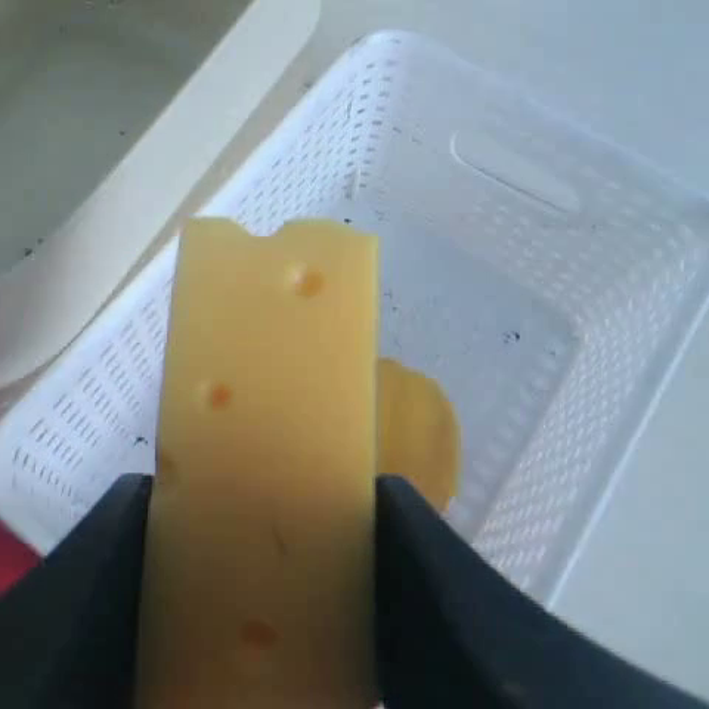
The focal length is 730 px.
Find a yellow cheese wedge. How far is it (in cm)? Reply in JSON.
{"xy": [257, 609], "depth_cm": 9.5}
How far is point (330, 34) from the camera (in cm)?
37.8
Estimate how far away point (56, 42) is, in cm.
37.2
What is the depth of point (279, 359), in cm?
10.6
